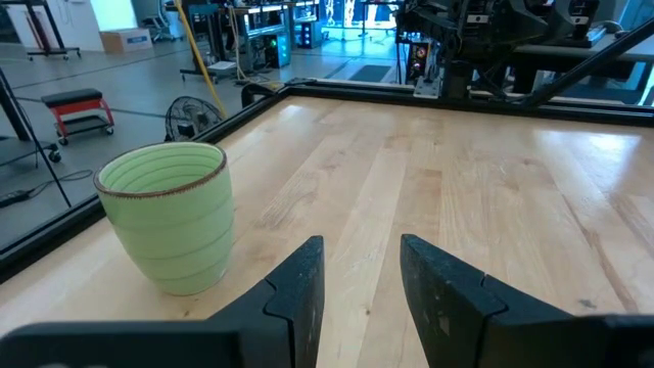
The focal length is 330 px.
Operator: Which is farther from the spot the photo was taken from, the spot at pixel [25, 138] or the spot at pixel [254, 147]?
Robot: the spot at pixel [25, 138]
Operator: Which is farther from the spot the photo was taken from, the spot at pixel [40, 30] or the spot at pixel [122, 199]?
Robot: the spot at pixel [40, 30]
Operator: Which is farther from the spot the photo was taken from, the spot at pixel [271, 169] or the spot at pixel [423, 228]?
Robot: the spot at pixel [271, 169]
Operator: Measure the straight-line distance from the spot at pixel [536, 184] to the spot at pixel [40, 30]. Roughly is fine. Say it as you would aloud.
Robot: seven hundred thirty-five centimetres
